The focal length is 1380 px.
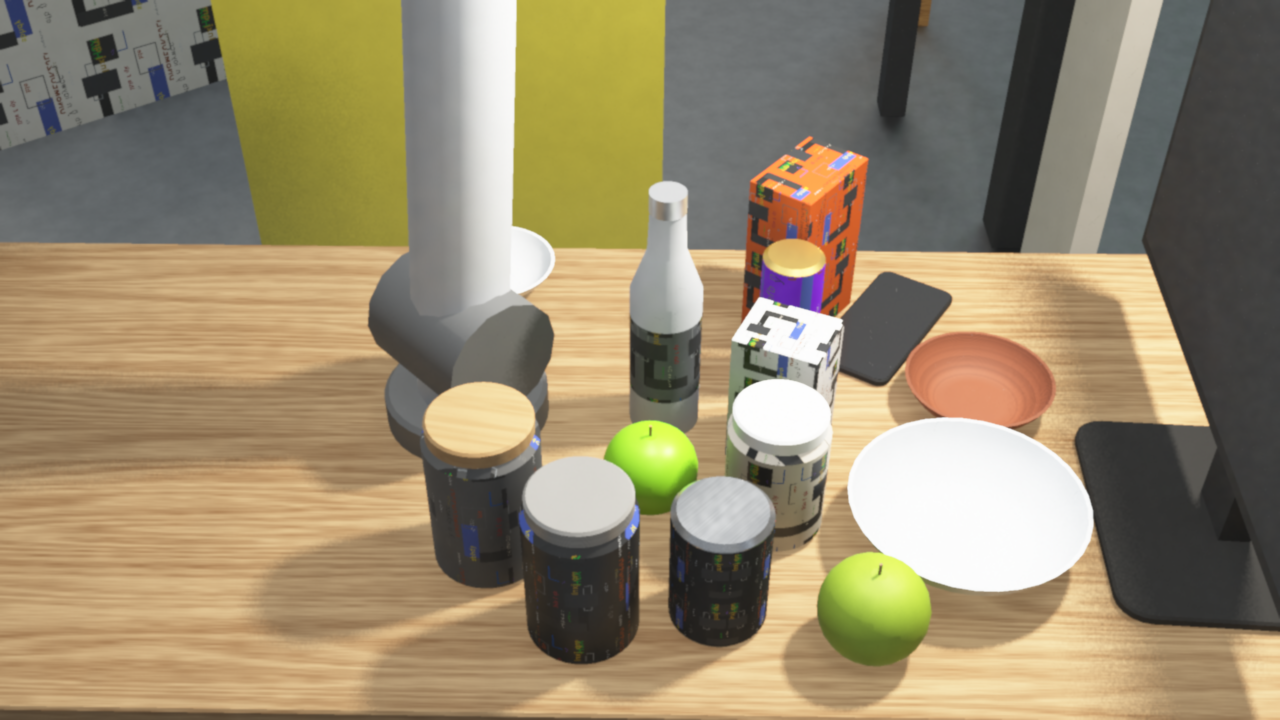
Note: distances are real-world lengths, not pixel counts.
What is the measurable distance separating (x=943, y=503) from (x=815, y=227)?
0.261 meters

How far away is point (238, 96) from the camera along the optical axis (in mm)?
2241

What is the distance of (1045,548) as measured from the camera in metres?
1.073

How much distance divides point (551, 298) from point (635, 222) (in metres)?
1.066

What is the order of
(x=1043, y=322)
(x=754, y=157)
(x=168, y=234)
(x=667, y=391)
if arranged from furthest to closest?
(x=754, y=157) > (x=168, y=234) > (x=1043, y=322) > (x=667, y=391)

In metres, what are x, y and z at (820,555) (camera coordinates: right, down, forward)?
(0.142, 0.154, 1.084)

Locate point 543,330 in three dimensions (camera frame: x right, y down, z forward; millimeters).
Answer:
(-79, -24, 1134)

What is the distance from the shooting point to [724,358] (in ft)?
4.169

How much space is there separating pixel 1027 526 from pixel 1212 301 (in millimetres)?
230

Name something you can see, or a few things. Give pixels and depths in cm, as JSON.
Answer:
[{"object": "bowl", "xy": [980, 379], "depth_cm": 124.3}]

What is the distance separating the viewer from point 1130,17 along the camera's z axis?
201.0 cm

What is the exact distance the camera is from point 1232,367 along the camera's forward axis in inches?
41.13

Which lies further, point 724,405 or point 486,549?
point 724,405

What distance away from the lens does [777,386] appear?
1058 mm

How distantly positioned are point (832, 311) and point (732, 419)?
0.300 metres

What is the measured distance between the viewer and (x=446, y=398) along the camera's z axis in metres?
1.011

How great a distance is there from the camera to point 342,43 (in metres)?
2.178

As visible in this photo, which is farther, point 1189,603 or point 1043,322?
point 1043,322
